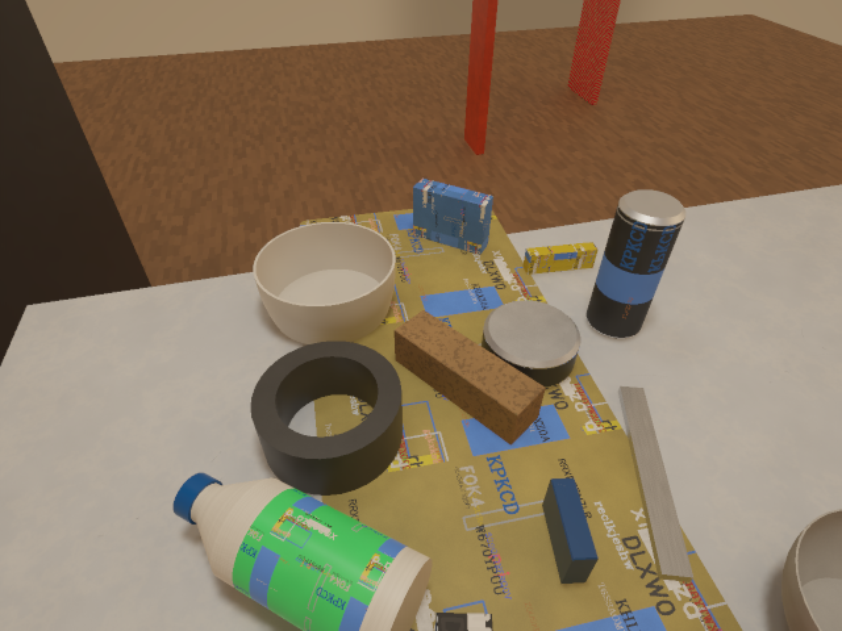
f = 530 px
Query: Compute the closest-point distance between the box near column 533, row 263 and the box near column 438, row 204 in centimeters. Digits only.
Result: 5.0
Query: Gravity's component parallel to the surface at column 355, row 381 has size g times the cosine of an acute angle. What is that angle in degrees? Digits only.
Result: 0
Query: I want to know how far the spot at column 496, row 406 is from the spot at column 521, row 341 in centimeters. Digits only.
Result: 7.5
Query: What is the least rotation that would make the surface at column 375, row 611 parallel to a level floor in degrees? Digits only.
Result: 26
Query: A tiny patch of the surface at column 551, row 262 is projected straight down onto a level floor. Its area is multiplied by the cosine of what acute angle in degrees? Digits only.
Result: 90
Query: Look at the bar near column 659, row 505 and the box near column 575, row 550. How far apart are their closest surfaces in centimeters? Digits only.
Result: 4.8
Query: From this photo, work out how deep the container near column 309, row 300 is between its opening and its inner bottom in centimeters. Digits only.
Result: 5.4
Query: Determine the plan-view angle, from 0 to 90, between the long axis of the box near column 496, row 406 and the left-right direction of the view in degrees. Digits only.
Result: 44
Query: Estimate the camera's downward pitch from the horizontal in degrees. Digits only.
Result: 42
